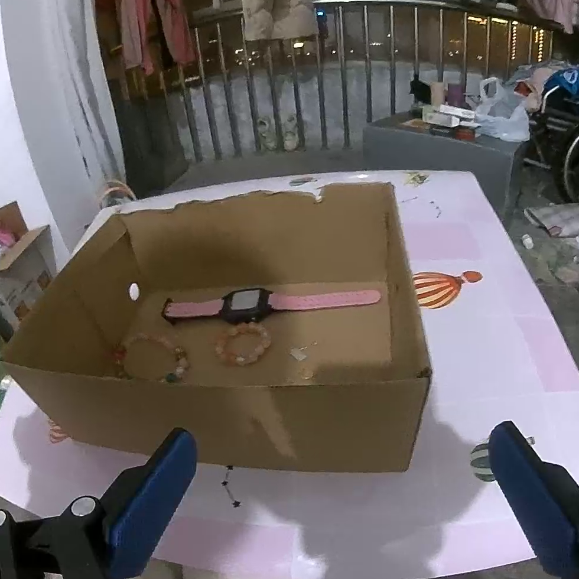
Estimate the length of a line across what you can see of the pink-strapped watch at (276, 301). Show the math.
Real span ≈ 22.5 cm
Opposite edges: (163, 316), (370, 289)
Span in the image = √((370 − 163)² + (316 − 289)²) = 209 px
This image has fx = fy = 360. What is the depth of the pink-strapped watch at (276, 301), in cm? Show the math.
Depth = focal length × real span / span in the image = 360 × 22.5 / 209 = 38.8 cm
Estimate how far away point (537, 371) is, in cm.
29.6
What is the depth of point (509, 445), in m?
0.09
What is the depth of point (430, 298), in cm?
37.3
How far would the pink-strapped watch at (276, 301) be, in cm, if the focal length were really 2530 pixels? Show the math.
Depth = focal length × real span / span in the image = 2530 × 22.5 / 209 = 272.4 cm
